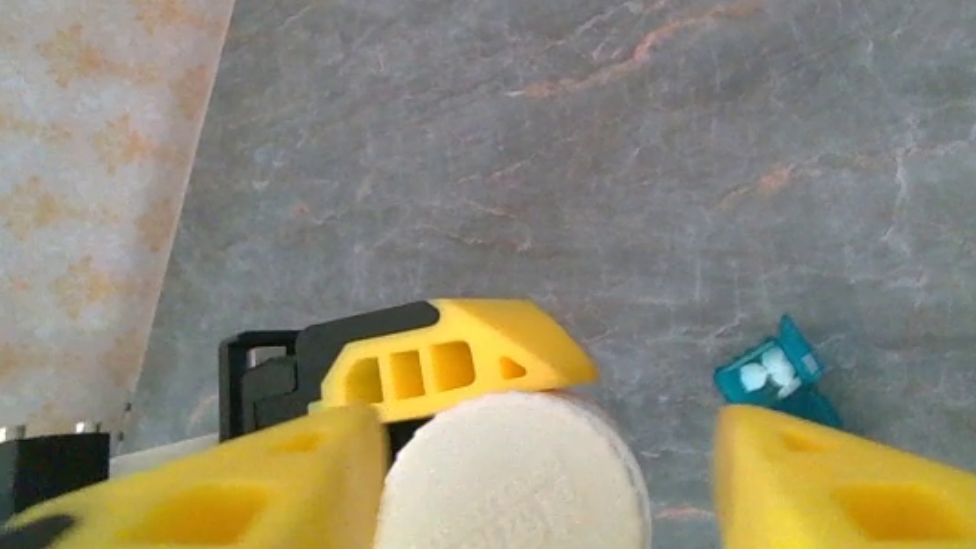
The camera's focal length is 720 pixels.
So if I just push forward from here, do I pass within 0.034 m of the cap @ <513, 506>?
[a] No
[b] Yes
b

